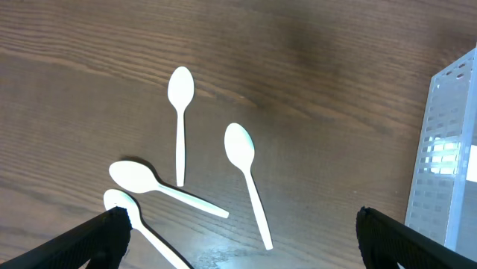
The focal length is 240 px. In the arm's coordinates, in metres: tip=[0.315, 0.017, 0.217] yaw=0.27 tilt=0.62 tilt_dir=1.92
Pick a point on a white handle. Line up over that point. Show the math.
White handle: pixel (257, 206)
Spot straight below the gripper: (248, 189)
Gap right in the picture ≈ 0.013 m
Gap up in the picture ≈ -0.022 m
Picture right, in the arm's axes = (cos(yaw), sin(yaw)) = (cos(0.27), sin(0.27)) = (0.964, 0.267)
Picture up, in the arm's axes = (-sin(yaw), cos(yaw)) = (-0.267, 0.964)
Move = gap right · picture right + gap up · picture up = 0.013 · (0.964, 0.267) + (-0.022) · (-0.267, 0.964) = (0.018, -0.018) m
Target = tip + move = (0.315, 0.017) + (0.018, -0.018) = (0.333, -0.001) m
Distance to move = √(0.018² + (-0.018)²) = 0.025 m
Lined up before moving (within 0.02 m)? 0.025 ≥ 0.02, so no
